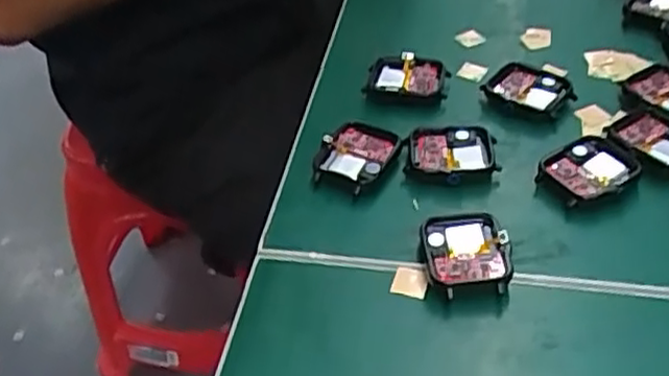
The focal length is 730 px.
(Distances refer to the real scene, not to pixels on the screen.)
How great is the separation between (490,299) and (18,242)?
1.240 meters

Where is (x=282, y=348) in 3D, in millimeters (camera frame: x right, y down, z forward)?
(-22, 68, 309)

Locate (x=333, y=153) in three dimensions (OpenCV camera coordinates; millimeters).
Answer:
(-1, -19, 392)

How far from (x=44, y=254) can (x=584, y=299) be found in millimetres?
1191

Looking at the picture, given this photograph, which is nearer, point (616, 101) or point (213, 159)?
point (616, 101)

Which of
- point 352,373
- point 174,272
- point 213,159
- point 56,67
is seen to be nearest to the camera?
point 352,373

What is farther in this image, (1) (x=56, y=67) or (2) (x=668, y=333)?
(1) (x=56, y=67)

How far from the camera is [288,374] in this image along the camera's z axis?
0.987 ft

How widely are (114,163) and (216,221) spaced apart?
129 mm

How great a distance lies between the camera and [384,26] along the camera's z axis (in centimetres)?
57.7

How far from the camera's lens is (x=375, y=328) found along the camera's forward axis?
31.8 centimetres

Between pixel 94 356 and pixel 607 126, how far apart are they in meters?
0.978

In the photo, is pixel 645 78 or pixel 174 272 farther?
pixel 174 272

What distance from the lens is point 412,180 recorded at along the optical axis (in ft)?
1.237

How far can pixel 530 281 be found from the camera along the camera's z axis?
1.078 ft

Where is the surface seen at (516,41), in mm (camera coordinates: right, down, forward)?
(117, -94, 466)

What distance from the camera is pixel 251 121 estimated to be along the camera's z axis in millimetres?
631

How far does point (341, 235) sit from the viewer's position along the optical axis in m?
0.355

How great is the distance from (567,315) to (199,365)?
0.814 m

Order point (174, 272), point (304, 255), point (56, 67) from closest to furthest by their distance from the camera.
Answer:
point (304, 255), point (56, 67), point (174, 272)

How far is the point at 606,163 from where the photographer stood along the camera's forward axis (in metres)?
0.366

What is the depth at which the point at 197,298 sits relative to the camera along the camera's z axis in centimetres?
129.0

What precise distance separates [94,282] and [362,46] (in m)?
0.553
